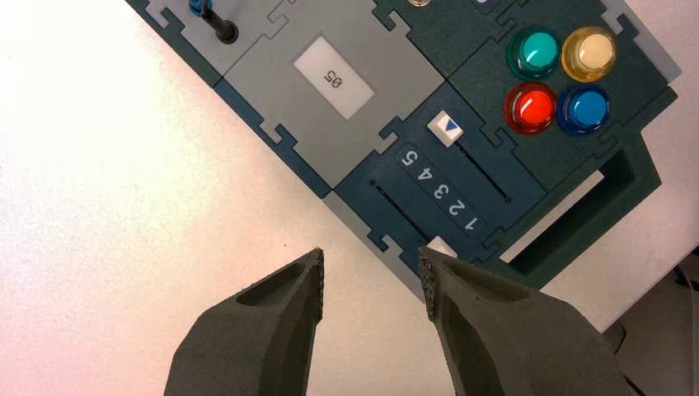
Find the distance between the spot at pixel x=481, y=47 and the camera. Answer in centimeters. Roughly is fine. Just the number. 22
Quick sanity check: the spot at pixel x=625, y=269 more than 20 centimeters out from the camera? yes
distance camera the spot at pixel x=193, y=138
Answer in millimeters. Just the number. 313
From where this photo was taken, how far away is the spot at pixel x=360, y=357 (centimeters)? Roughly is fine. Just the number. 34
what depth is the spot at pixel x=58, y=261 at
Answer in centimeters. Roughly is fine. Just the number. 33
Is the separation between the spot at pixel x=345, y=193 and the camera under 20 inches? yes
